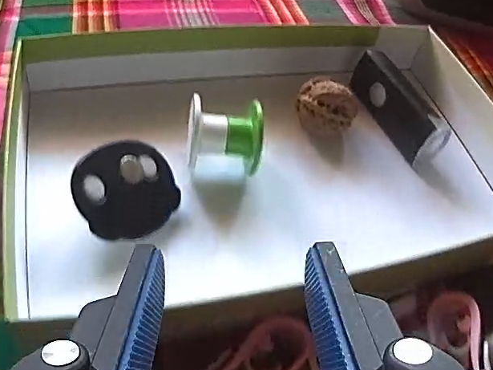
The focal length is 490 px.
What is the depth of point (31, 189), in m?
0.20
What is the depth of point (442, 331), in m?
0.17
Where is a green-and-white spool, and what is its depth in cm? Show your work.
Location: (212, 134)
Edges: (188, 130), (262, 138)
Apparent size = √((262 − 188)² + (138 − 130)²) = 74 px
Actual size ≈ 3.2 cm
Depth = focal length × actual size / apparent size = 490 × 3.2 / 74 = 21.2 cm
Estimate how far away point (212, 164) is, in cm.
22.8
